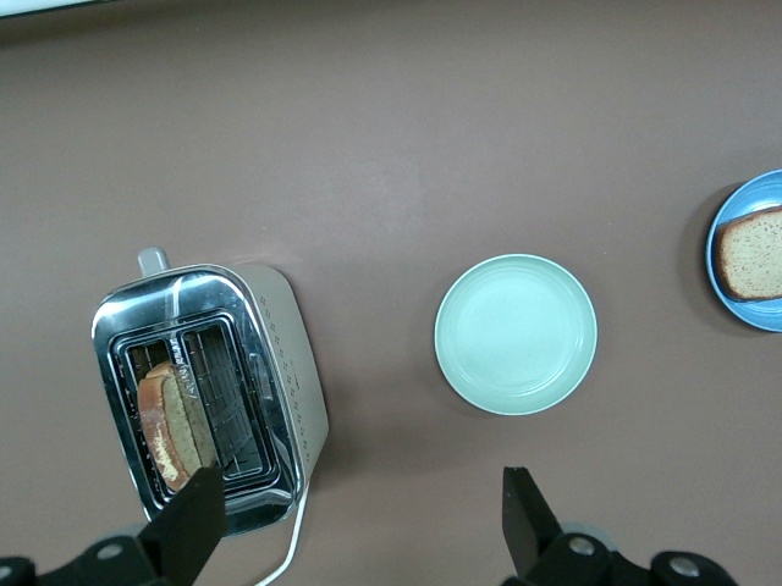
To center on the toaster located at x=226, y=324, the arm must translate left.
For the fingertips to be even with the toaster, the arm must advance 25.2 centimeters.
The axial distance from the jaws to the slice located at x=175, y=426 is 21.9 centimeters.
With respect to the gripper tips, the lateral displacement of the slice located at x=175, y=426 is 17.1 centimeters to the left.
To bring the jaws onto the toaster vertically in the wrist view, the gripper should travel 1.8 centimeters up.
